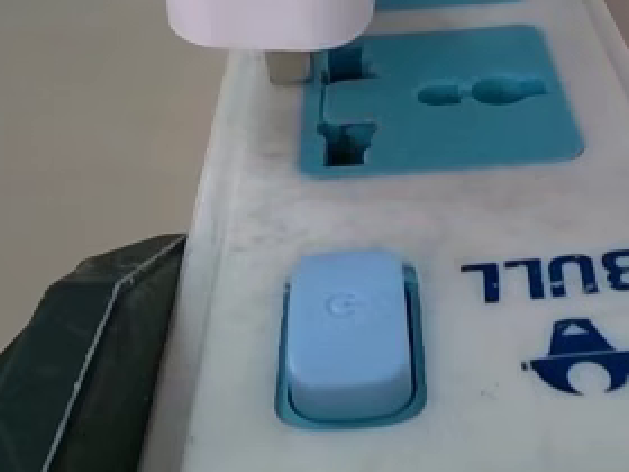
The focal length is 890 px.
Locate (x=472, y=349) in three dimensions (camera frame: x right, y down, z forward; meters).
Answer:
(0.014, 0.010, 0.076)

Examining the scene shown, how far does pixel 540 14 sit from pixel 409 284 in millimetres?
57

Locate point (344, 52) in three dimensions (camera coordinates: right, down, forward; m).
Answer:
(0.004, -0.025, 0.118)

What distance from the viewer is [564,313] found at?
0.078 meters

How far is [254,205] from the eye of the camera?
0.095m

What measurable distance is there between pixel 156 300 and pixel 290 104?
34 mm

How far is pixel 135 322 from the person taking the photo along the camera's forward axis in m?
0.079

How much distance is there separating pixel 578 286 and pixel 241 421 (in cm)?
3.2

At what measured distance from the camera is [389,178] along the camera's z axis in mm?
95

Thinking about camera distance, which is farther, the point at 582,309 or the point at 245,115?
the point at 245,115

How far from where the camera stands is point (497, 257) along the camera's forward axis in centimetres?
8.4

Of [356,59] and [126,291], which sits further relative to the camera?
[356,59]

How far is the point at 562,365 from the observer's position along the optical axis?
0.074 meters

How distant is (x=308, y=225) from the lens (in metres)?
0.091

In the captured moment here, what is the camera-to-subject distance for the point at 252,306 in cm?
8.4

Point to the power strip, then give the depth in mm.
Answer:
(448, 252), 85 mm

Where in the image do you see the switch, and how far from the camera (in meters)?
(342, 333), 0.075 meters
